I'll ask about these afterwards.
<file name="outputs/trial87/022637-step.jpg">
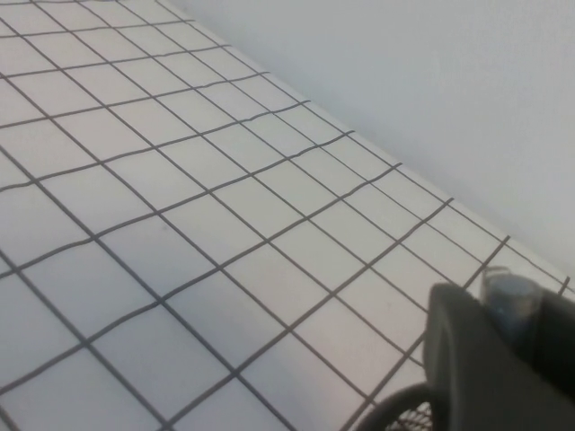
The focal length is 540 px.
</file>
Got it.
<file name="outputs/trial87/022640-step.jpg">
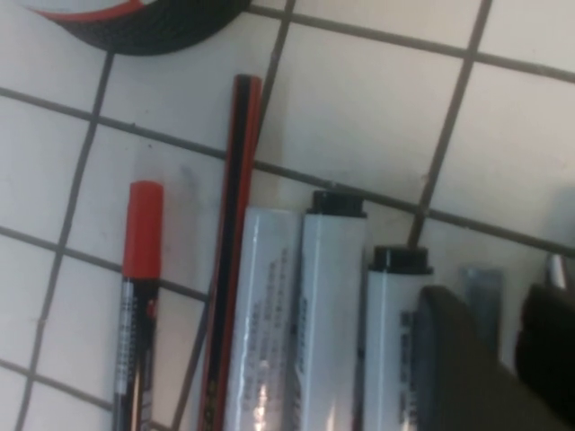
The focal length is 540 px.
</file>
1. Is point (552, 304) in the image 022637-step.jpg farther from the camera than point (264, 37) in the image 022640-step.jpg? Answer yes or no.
no
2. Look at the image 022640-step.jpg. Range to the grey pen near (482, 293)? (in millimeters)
136
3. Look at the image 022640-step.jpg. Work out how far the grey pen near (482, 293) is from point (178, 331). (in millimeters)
84
